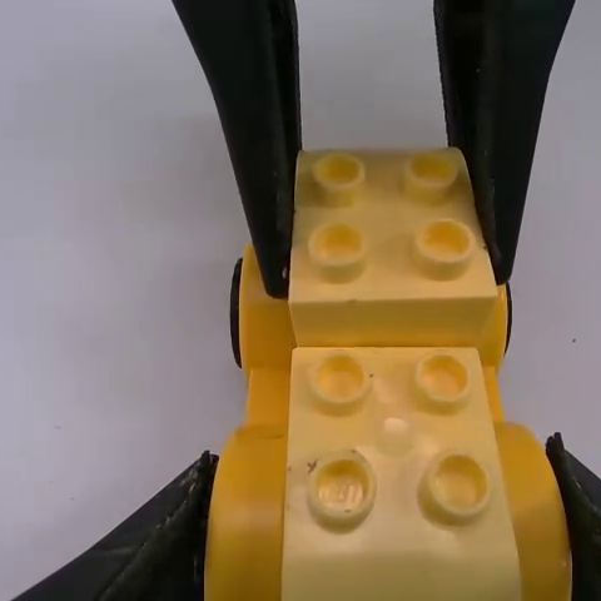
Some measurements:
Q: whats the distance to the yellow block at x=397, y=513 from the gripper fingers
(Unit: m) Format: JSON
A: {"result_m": 0.029}
